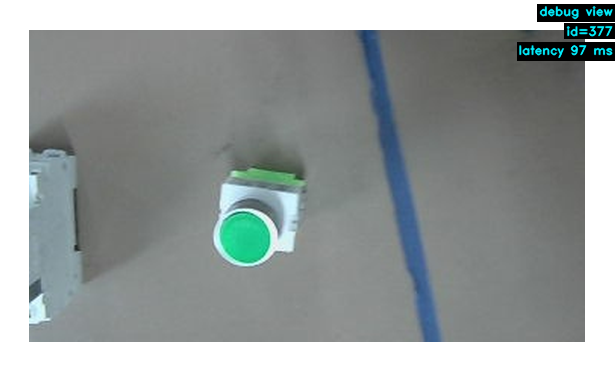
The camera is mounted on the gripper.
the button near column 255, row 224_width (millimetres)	27
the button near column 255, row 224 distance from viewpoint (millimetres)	305
